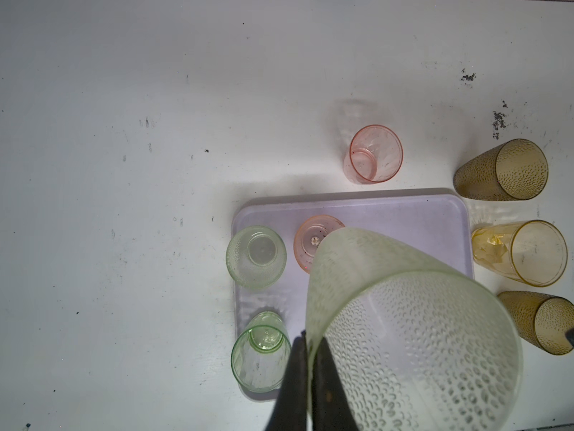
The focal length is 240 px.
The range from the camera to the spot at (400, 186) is 387 mm.
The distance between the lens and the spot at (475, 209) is 385 mm.
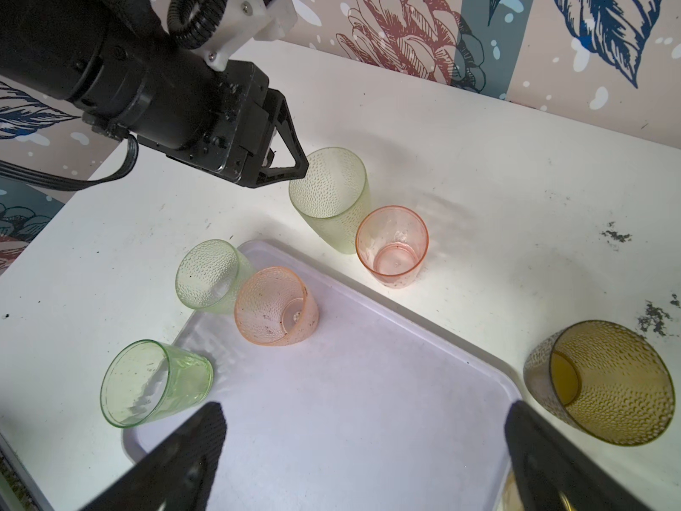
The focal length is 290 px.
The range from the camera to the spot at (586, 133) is 349 mm.
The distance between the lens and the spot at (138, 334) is 414 mm.
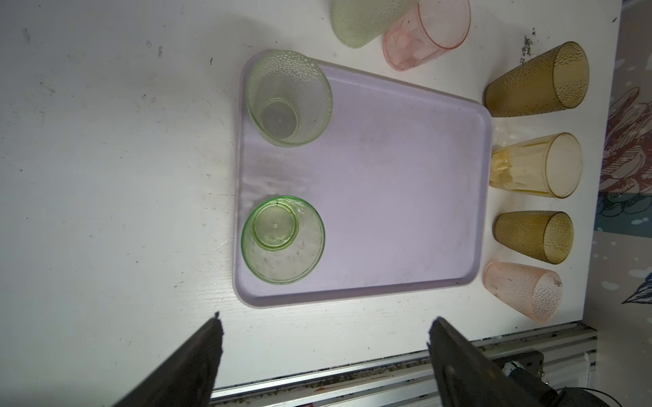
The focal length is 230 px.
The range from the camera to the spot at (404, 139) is 325 mm.
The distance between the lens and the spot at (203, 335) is 82 mm.
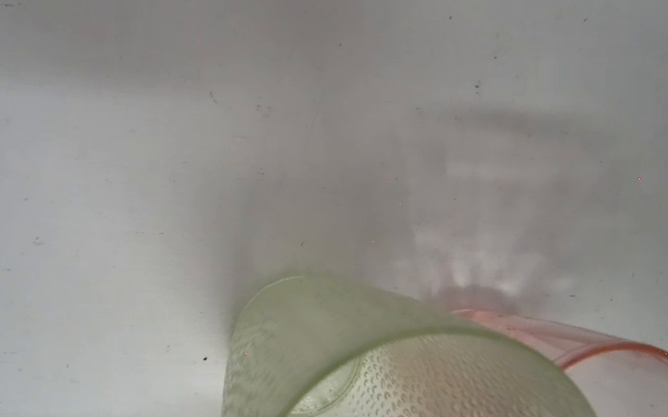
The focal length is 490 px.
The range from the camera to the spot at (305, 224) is 200 mm.
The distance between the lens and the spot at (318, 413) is 205 mm.
